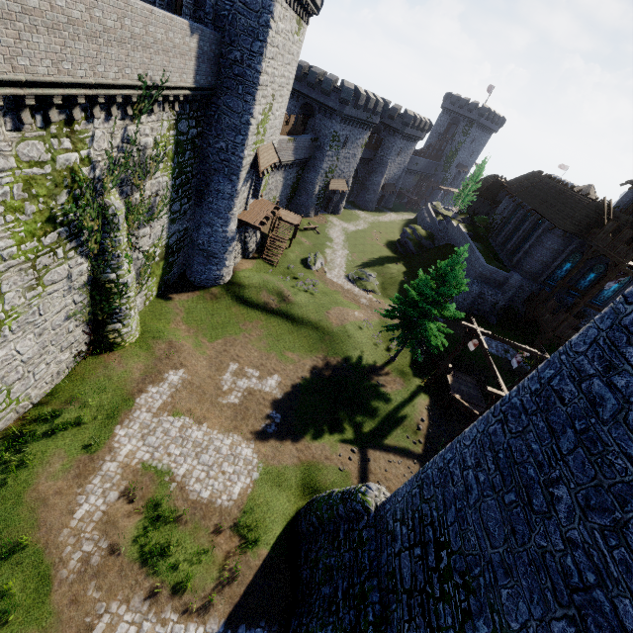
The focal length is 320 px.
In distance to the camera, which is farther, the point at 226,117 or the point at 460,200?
the point at 460,200

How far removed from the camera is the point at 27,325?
505 inches

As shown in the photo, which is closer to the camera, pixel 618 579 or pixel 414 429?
pixel 618 579

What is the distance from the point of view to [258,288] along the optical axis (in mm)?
28172

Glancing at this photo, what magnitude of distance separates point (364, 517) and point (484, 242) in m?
41.5

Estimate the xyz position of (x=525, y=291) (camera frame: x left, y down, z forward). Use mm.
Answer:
(-23360, -2816, 35344)

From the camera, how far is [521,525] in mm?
6027

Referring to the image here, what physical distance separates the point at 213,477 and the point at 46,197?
13603mm

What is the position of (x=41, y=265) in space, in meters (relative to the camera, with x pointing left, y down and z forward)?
(10.76, -1.99, 12.36)

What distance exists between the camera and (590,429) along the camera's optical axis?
18.0 ft

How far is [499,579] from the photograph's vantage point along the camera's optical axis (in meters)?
6.05

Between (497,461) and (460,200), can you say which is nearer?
(497,461)

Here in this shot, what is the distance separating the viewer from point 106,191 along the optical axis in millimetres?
13773

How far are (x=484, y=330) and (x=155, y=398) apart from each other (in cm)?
2136

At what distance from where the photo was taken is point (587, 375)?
588cm

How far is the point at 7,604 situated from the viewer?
10125 mm

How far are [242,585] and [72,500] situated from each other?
7.57 m

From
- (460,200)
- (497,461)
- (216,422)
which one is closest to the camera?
(497,461)

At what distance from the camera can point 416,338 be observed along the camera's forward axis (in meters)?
23.7

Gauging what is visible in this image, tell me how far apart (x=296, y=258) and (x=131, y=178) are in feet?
72.7

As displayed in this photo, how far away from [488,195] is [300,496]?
55091 mm

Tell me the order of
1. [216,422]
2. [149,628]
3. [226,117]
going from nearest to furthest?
[149,628] → [216,422] → [226,117]

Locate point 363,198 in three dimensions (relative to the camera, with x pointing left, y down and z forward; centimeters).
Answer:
(-918, -2309, 6184)
